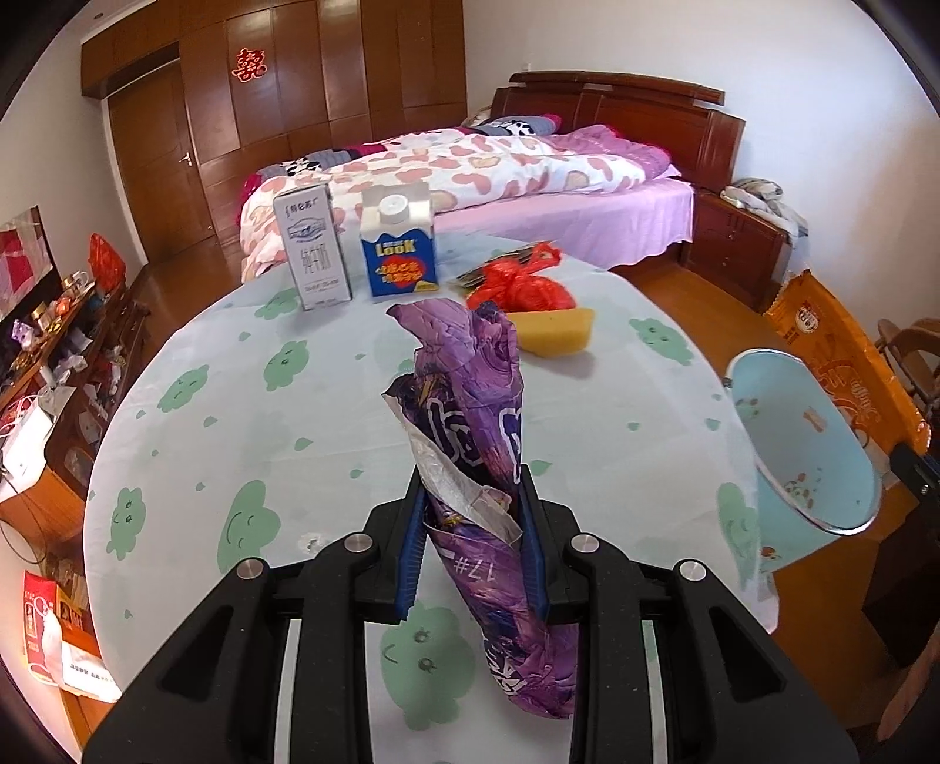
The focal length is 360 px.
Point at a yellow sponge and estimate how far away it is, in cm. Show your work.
Pixel: (546, 332)
Endpoints: (550, 311), (554, 356)
Size in pixels = sqrt((554 - 550)**2 + (356 - 311)**2) = 45 px
Physical size ~ 3.5 cm
Distance = focal length * physical size / size in pixels = 360 * 3.5 / 45 = 28.0 cm
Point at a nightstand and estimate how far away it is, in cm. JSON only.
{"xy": [735, 250], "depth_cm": 136.4}
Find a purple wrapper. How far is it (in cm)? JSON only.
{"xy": [462, 396], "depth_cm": 9.9}
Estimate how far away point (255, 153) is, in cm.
221.0
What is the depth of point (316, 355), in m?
0.30
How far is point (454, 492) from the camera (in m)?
0.10
